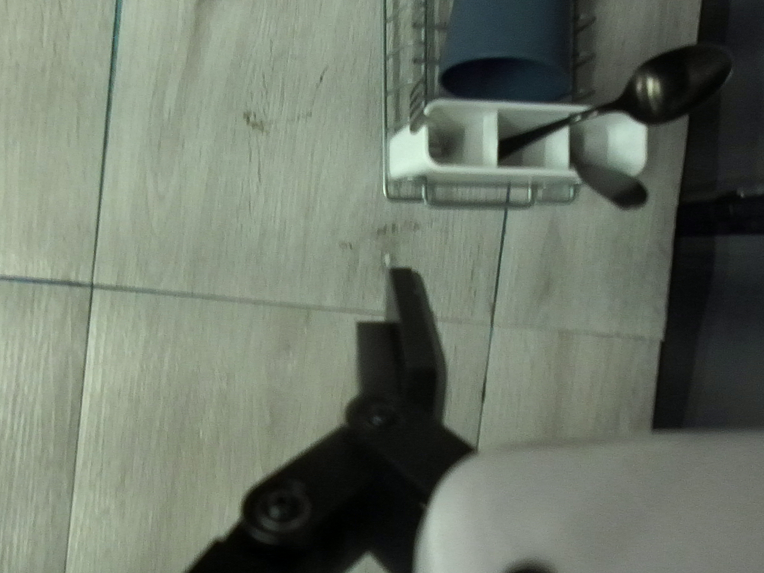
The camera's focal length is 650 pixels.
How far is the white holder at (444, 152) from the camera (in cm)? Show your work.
True size ≈ 17.9 cm
Edge pixels: (388, 146), (646, 157)
Size in the image = sqrt((646 - 388)^2 + (157 - 146)^2) = 258 px
Distance from the camera = focal length * true size / size in the image = 650 * 17.9 / 258 = 45.1 cm
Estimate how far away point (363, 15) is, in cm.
48.6
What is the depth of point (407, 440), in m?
0.102
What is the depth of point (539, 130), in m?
0.421
